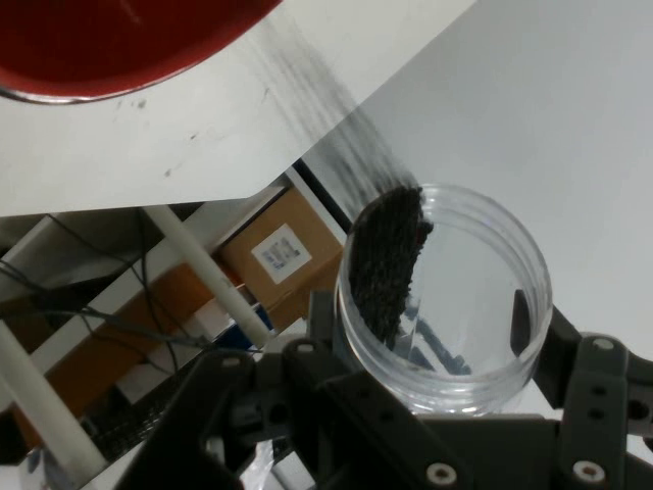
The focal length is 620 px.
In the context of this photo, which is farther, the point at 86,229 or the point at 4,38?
the point at 86,229

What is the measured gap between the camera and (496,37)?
3.078 ft

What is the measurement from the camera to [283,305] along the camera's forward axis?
1333 millimetres

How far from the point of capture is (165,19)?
0.753 feet

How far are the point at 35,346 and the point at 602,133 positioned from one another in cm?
127.0

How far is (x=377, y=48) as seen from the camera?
0.593m

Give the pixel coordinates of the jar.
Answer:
(444,296)

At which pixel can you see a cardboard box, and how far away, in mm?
[286,251], 1319 mm

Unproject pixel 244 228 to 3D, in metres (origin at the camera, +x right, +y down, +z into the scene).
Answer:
(-0.183, -0.037, 1.355)

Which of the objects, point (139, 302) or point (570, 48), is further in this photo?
point (139, 302)

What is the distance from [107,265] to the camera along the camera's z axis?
5.642ft

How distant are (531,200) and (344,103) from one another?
449 mm

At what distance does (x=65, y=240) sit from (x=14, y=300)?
8.66 inches

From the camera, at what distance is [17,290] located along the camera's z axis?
1422 mm

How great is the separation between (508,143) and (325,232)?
1.438 feet

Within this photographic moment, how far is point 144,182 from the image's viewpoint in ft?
1.583

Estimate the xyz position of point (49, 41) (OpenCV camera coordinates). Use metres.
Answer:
(-0.089, -0.065, 0.200)

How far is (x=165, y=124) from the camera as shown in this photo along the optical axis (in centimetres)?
42.0

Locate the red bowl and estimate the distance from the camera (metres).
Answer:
(101,41), 0.216 metres

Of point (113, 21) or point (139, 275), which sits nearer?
point (113, 21)
